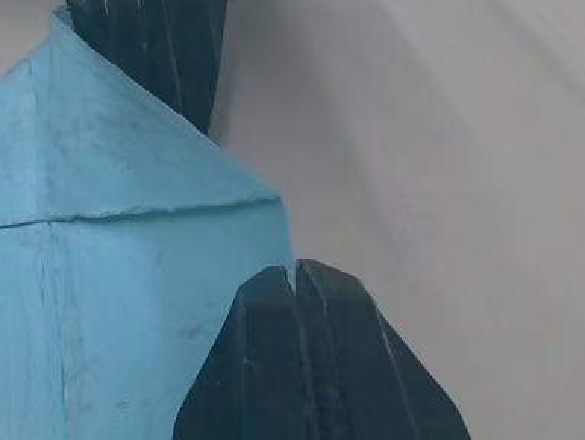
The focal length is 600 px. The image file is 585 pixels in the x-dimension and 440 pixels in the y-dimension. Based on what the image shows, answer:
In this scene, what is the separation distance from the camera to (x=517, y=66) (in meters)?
0.184

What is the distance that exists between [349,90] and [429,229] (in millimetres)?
45

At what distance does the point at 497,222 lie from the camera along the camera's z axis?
14.4 centimetres

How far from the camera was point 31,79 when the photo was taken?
0.115 metres

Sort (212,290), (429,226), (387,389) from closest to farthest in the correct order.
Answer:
(387,389), (212,290), (429,226)

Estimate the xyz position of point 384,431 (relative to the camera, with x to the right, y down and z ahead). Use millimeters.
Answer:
(9, 22, 62)

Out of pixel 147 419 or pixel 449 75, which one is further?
pixel 449 75

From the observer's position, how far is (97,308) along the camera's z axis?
0.297 ft

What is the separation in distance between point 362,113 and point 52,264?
0.299ft

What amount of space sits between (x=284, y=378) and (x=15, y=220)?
6.1cm

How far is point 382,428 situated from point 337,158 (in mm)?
88

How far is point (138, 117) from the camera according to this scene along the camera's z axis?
0.113m

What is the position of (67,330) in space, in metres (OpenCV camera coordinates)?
(-0.034, 0.017, 0.087)

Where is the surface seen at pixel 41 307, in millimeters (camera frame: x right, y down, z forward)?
(-39, 14, 89)

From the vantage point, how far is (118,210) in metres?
0.102

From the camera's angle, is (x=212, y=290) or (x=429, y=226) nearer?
(x=212, y=290)

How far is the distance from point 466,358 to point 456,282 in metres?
0.018

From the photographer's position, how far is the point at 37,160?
0.348 feet

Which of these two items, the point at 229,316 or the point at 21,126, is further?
the point at 21,126

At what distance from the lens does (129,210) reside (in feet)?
0.335

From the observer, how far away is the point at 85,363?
8.5cm

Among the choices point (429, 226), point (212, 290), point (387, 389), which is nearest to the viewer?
point (387, 389)
